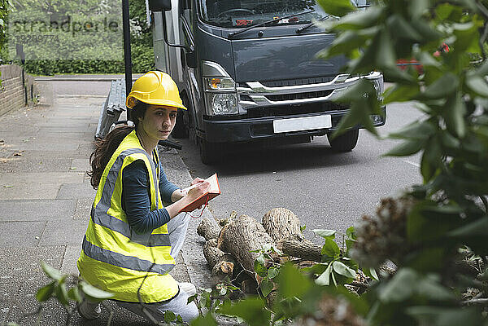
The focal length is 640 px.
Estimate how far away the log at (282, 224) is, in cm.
427.0
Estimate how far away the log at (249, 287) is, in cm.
360.4
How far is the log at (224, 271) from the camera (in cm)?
374.6
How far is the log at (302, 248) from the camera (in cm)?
334.7
